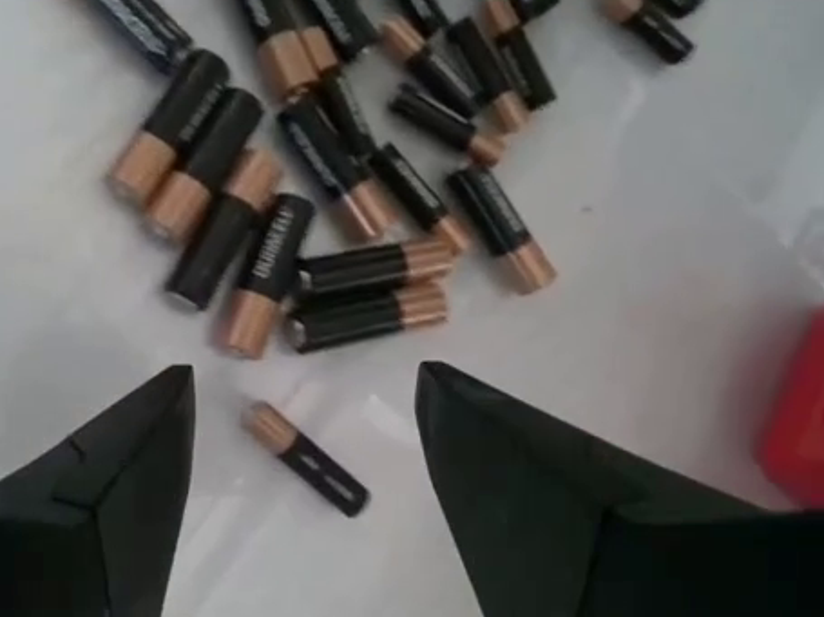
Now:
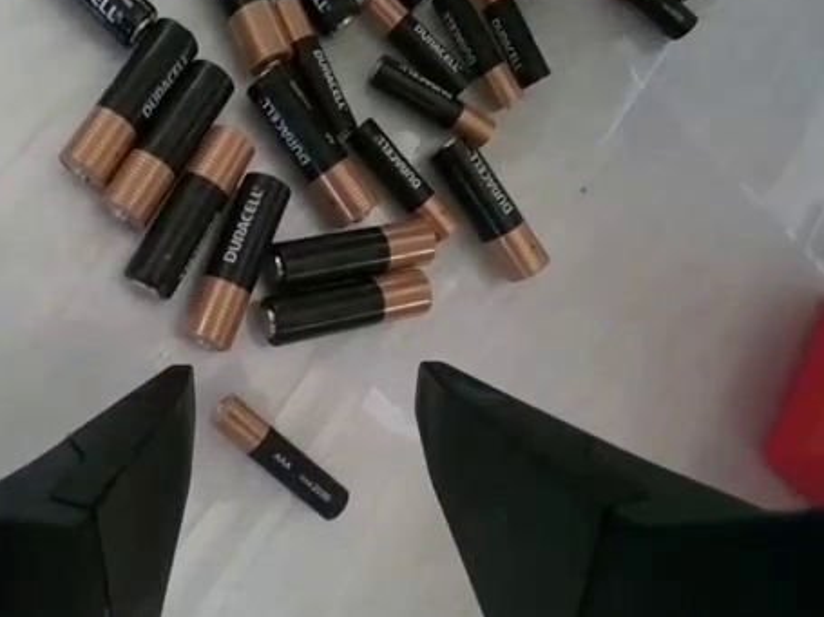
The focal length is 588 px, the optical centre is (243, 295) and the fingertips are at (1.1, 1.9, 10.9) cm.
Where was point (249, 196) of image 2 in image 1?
[277, 215]
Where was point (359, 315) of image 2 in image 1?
[380, 326]
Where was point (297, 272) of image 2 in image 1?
[323, 286]
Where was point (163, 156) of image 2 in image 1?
[201, 178]
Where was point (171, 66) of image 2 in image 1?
[206, 93]
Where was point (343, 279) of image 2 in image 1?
[365, 292]
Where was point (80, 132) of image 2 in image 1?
[124, 155]
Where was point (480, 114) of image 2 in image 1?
[491, 138]
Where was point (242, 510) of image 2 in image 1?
[266, 508]
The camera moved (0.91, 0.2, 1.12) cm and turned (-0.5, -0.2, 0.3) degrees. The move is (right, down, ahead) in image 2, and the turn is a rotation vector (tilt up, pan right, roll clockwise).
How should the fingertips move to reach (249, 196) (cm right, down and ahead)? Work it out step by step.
Match in image 1: (277, 215)
Lens distortion: small
Without the rotation = (277, 215) rotated by (0.5, 0.2, -0.3) degrees = (279, 210)
Parallax in x = 279 - 249 = 30 px
Pixels from centre = 279 - 243 = 36 px
Depth = (focal length * move right - pixels from centre * move ahead) / parallax = (588 * 0.91 - 36 * 1.12) / 30 = (535.08 - 40.32) / 30 = 494.76 / 30 = 16.5 cm
Right of the camera = (x - centre x) * depth / focal length = (249 - 243) * 16.5 / 588 = 0.2 cm
Down from the camera = (y - centre y) * depth / focal length = (196 - 295) * 16.5 / 588 = -2.8 cm
Offset = (right, down, depth) - fingertips = (0.2, -2.8, 16.5) - (1.1, 1.9, 10.9) = (-0.9, -4.7, 5.6) cm
Between the fingers? no
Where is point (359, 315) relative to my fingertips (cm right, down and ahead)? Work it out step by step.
Match in image 1: (380, 326)
Lens distortion: small
Without the rotation = (380, 326) rotated by (0.5, 0.2, -0.3) degrees = (382, 320)
Parallax in x = 382 - 359 = 23 px
Pixels from centre = 382 - 243 = 139 px
Depth = (focal length * move right - pixels from centre * move ahead) / parallax = (588 * 0.91 - 139 * 1.12) / 23 = (535.08 - 155.68) / 23 = 379.4 / 23 = 16.5 cm
Right of the camera = (x - centre x) * depth / focal length = (359 - 243) * 16.5 / 588 = 3.3 cm
Down from the camera = (y - centre y) * depth / focal length = (315 - 295) * 16.5 / 588 = 0.6 cm
Offset = (right, down, depth) - fingertips = (3.3, 0.6, 16.5) - (1.1, 1.9, 10.9) = (2.2, -1.3, 5.6) cm
Between the fingers? no
